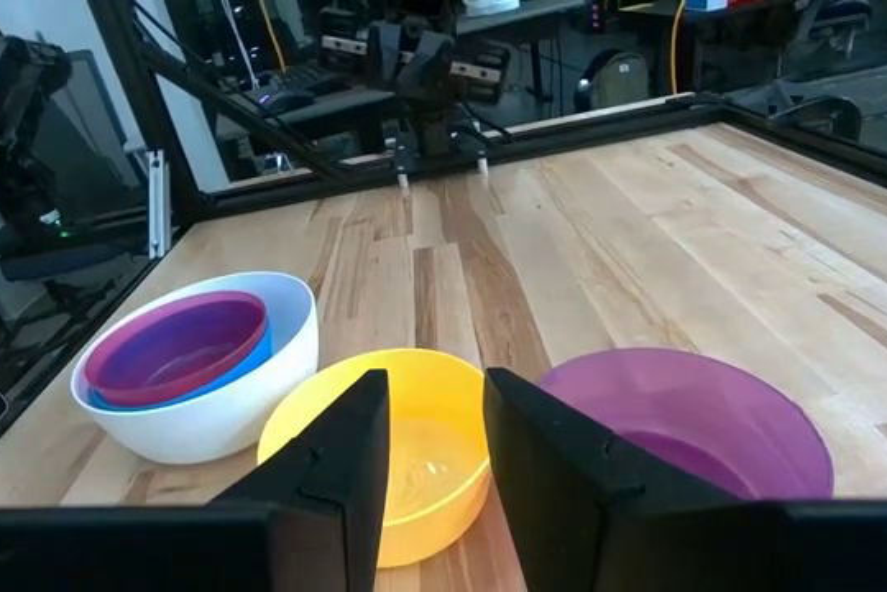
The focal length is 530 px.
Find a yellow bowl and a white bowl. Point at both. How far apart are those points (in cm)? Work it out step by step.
Yellow bowl: pixel (439, 446), depth ≈ 28.9 cm
White bowl: pixel (197, 430), depth ≈ 29.6 cm
Gap across the image ≈ 13.4 cm
Depth gap = 29.6 - 28.9 = 0.7 cm
Total distance = sqrt(gap across the image^2 + depth gap^2) = sqrt(13.4^2 + 0.7^2) = 13.4 cm
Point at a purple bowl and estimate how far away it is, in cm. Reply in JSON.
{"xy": [687, 405], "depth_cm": 26.3}
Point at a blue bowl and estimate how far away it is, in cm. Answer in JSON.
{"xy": [99, 403], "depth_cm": 30.2}
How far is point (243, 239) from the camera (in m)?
0.652
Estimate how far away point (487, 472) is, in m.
0.229
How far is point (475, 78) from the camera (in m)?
0.506
